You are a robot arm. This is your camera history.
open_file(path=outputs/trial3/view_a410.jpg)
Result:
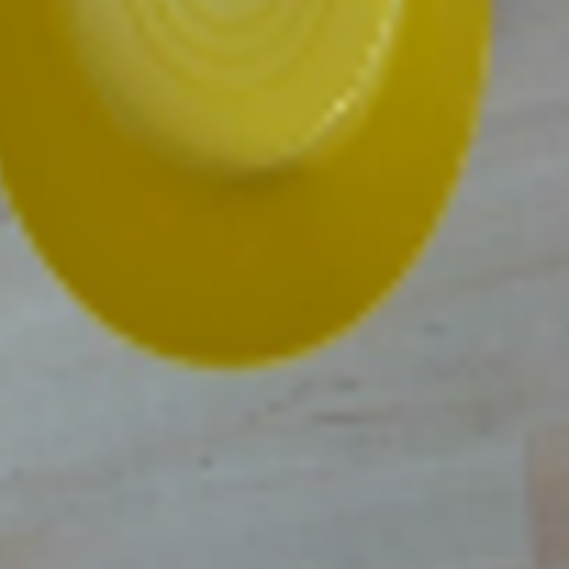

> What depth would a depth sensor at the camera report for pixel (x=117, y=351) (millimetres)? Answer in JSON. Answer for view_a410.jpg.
{"answer_mm": 388}
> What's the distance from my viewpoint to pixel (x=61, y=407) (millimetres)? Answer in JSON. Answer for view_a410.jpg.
{"answer_mm": 392}
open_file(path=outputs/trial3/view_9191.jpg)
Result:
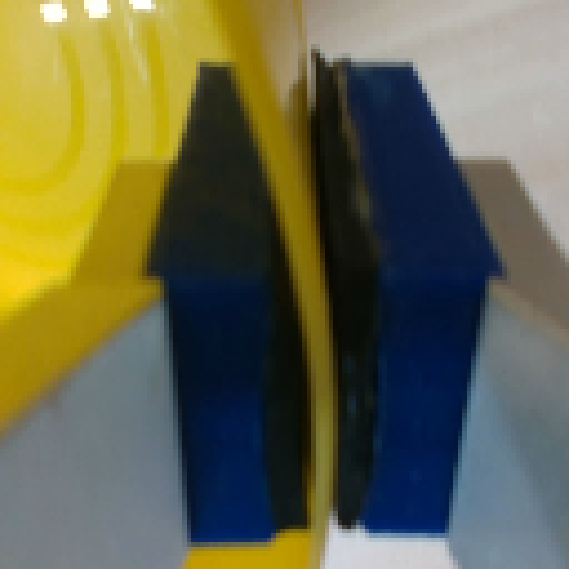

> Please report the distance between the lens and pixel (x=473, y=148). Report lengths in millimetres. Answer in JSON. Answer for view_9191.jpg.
{"answer_mm": 139}
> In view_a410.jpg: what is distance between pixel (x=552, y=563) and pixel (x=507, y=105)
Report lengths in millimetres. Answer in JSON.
{"answer_mm": 109}
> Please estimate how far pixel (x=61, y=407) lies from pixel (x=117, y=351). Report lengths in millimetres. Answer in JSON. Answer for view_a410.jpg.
{"answer_mm": 21}
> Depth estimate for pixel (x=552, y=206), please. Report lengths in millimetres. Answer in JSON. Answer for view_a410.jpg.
{"answer_mm": 376}
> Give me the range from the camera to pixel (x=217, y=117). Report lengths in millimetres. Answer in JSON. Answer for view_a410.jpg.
{"answer_mm": 363}
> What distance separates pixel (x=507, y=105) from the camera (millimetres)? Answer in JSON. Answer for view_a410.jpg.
{"answer_mm": 367}
